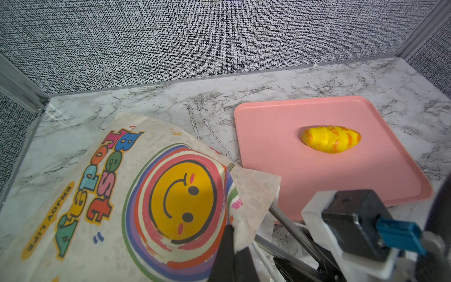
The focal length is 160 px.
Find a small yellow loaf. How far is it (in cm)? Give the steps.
Pixel: (331, 139)
Edge pixels: (301, 139), (360, 139)
Span in pixels = 360 - 301 = 59 px
Physical span ≈ 12.2 cm
Depth = focal length * physical span / span in pixels = 160 * 12.2 / 59 = 33.1 cm
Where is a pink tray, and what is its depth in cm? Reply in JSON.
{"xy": [376, 166], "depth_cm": 35.3}
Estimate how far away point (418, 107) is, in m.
0.456
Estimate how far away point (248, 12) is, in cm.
39.1
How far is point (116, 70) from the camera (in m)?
0.417
